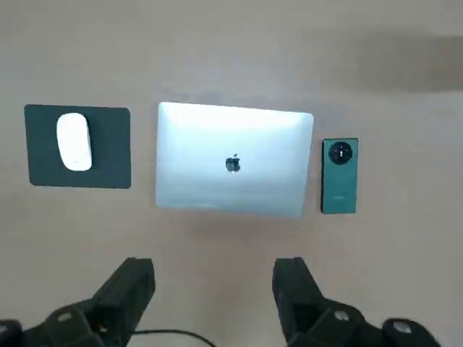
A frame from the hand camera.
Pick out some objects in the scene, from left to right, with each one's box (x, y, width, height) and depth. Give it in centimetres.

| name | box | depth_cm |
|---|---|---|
| dark mouse pad | [25, 105, 106, 84] | 55.6 |
| white computer mouse | [56, 113, 36, 58] | 53.1 |
| silver laptop | [156, 102, 157, 115] | 55.8 |
| green smartphone | [321, 138, 37, 76] | 56.5 |

